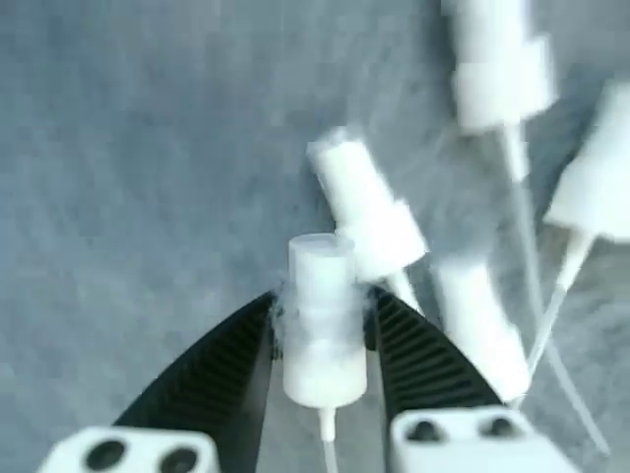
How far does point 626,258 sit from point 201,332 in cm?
14.0

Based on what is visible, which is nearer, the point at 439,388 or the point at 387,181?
the point at 439,388

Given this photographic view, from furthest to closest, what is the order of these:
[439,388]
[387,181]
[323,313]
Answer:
[387,181] → [323,313] → [439,388]

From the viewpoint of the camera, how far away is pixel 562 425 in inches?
6.06

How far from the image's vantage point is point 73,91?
136 millimetres

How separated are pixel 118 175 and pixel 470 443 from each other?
12.3 centimetres

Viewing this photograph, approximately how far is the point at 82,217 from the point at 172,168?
0.113 ft

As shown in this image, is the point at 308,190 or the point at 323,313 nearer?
the point at 323,313

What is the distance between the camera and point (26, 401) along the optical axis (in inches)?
6.28

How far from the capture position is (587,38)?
12.8cm

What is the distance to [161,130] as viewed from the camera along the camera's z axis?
13.8cm

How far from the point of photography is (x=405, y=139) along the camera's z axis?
0.446ft

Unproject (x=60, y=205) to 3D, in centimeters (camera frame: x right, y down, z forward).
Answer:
(-8.2, -1.0, 14.4)

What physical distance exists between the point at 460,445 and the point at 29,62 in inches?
6.01

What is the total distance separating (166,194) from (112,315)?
47 mm

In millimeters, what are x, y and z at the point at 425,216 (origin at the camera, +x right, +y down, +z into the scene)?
(35, -6, 141)

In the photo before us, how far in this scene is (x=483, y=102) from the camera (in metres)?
0.116

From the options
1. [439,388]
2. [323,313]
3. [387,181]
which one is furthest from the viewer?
[387,181]

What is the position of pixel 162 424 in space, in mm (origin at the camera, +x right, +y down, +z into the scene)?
(-28, 34, 81)

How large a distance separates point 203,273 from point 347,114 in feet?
0.227

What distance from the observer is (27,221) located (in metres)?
0.146

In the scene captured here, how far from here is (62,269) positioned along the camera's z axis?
0.488ft

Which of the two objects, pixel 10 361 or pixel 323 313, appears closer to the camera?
pixel 323 313
